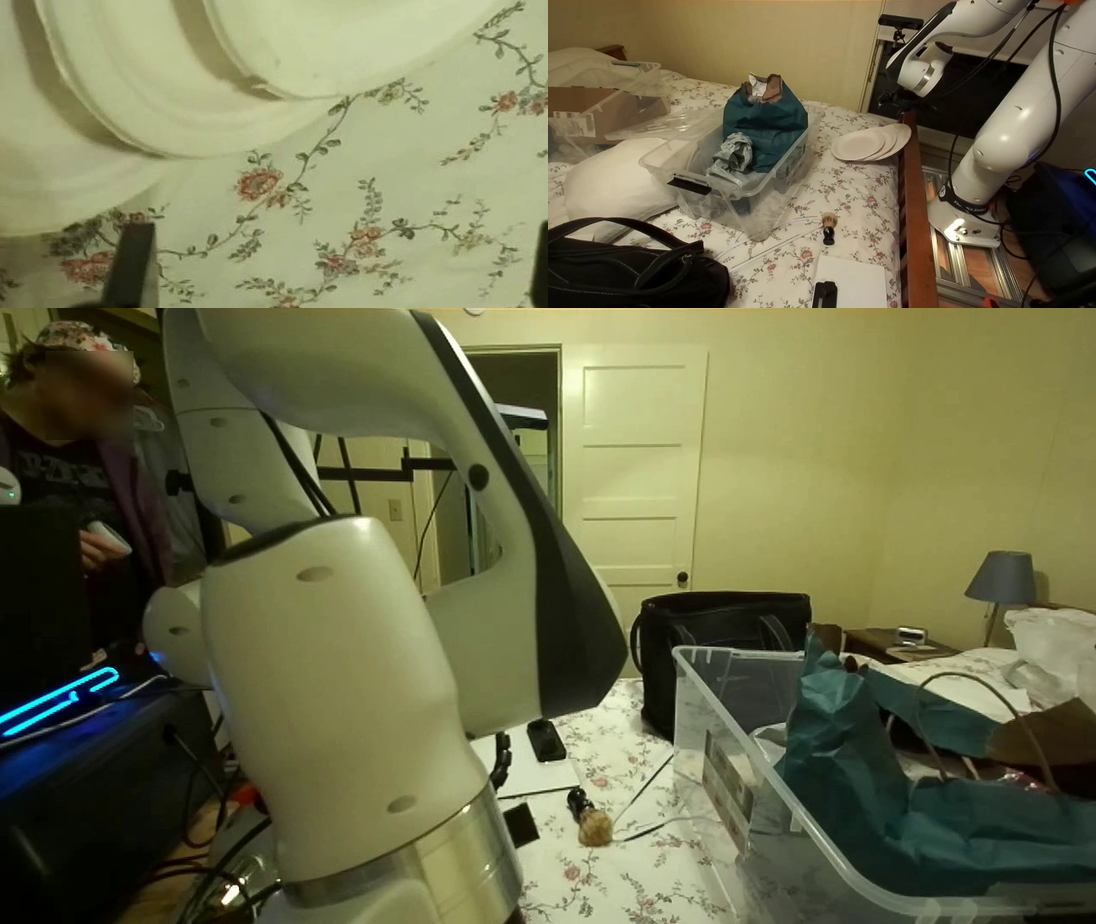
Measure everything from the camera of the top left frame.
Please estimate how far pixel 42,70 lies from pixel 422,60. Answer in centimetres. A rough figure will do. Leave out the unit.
19

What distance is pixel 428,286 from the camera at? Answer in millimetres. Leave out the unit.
522

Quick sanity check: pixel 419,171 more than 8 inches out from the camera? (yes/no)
Yes

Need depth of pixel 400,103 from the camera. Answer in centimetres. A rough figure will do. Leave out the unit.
41

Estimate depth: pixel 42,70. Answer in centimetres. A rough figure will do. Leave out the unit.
23

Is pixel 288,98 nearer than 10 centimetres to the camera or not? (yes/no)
No

